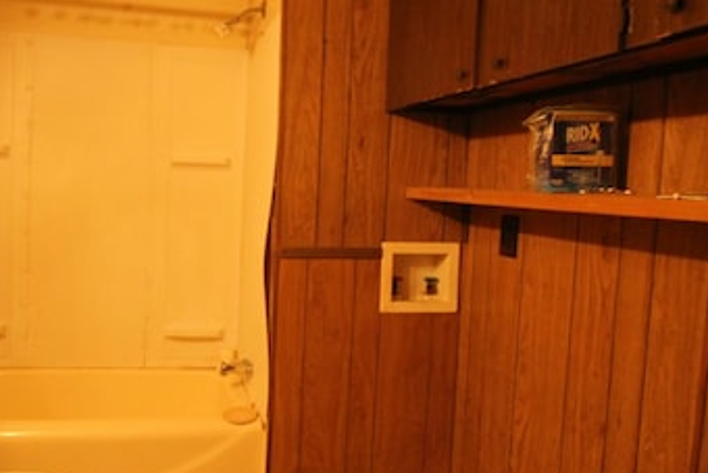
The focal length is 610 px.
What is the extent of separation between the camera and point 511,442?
2.20m

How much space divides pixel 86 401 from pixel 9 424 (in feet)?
2.22

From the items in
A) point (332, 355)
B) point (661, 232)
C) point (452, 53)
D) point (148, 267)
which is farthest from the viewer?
point (148, 267)

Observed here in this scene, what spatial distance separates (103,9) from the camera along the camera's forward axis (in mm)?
2729

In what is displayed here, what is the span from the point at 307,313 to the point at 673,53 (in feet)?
4.54

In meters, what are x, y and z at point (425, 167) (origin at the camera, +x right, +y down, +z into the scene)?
(0.26, -0.26, 2.46)

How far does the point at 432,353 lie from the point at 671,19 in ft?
4.98

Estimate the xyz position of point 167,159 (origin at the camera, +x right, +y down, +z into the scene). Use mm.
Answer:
(-912, -376, 2873)

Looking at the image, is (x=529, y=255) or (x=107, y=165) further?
(x=107, y=165)

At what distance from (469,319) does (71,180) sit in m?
1.88

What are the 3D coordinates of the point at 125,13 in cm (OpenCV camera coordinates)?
(-108, -106, 277)

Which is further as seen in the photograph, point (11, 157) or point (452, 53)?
point (11, 157)

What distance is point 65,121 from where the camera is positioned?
2.71m

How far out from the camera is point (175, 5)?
2840 millimetres

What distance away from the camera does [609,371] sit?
181 cm

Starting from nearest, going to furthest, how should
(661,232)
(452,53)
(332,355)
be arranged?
(661,232)
(452,53)
(332,355)

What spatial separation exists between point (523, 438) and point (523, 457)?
0.06 meters

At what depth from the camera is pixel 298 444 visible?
2343 millimetres

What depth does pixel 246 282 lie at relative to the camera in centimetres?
286

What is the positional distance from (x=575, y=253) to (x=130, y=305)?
6.49ft

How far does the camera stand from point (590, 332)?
1880 mm

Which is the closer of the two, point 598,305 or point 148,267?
point 598,305

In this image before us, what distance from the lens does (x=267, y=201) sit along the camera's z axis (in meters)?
2.44
